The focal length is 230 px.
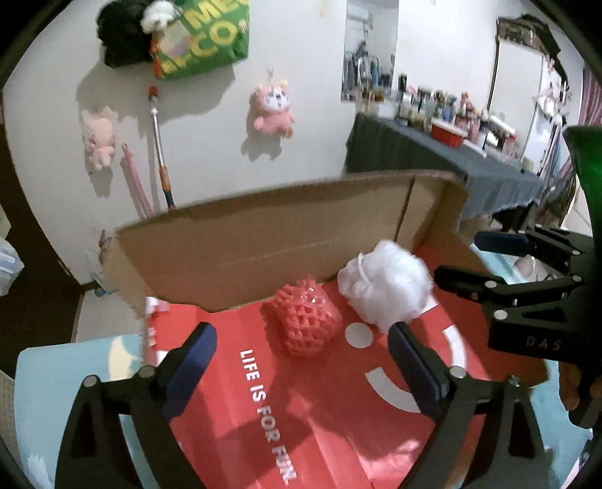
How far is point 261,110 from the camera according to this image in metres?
0.76

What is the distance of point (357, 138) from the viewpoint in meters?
0.99

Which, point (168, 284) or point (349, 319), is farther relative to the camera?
point (349, 319)

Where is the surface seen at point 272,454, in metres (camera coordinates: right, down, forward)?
(-0.026, 0.169, 0.148)

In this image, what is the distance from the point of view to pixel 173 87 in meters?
0.61

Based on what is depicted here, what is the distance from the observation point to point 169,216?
0.499 feet

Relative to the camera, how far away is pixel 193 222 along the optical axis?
164mm

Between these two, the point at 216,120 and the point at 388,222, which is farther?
the point at 216,120

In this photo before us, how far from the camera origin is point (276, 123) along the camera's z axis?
2.643 ft

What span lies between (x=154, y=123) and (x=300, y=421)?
0.97 meters

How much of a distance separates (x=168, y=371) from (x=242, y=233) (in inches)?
5.39

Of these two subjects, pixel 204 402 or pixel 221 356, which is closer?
pixel 204 402

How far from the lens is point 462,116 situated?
2.381ft

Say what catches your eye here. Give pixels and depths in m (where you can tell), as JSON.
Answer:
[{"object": "cluttered dark-clothed table", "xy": [451, 158], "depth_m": 0.588}, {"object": "red foam net sleeve", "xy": [305, 322]}, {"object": "white mesh bath puff", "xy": [383, 287]}, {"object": "open cardboard box", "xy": [263, 241], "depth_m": 0.203}]

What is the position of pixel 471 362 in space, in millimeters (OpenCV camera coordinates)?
(204, 122, 201)

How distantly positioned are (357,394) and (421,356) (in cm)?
14.4

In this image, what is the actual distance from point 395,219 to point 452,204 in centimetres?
8.3

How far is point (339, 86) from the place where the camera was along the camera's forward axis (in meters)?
0.82
